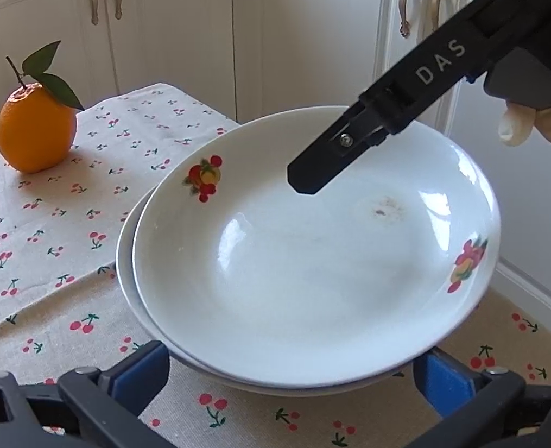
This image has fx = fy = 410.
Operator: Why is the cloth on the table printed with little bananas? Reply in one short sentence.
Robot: The cloth is printed with small red cherries, not bananas.
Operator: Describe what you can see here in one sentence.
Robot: Two stacked white plates, the top one with fruit decorations and a small brown smudge, are by the gripper above a cherry-patterned cloth, with a leafy orange fruit behind them.
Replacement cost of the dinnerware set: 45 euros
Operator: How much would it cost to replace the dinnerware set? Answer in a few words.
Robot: 45 euros
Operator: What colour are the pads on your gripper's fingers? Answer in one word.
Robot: Blue
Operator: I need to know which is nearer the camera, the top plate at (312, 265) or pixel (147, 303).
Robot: pixel (147, 303)
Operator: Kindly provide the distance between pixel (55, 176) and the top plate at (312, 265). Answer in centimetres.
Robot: 27.3 cm
